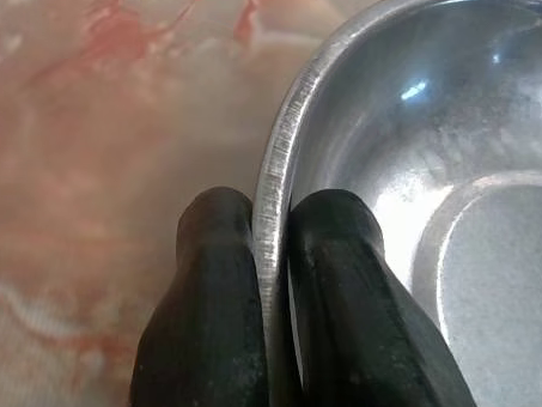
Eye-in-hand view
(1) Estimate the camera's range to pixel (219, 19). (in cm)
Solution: 18.5
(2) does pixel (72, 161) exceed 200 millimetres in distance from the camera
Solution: no
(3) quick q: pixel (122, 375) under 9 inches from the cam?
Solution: yes
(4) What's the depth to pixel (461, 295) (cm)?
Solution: 13.1
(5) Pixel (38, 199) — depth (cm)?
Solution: 13.4
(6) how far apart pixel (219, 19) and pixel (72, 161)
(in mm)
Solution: 83
